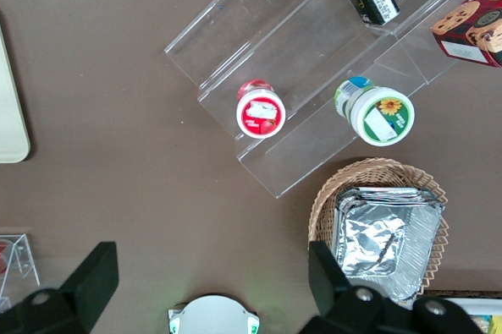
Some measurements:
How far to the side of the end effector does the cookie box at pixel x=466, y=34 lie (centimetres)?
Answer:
Right 22 centimetres
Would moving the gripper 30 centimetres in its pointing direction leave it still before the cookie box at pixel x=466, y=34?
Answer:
No
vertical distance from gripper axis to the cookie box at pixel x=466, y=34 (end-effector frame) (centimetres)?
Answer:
Up 12 centimetres
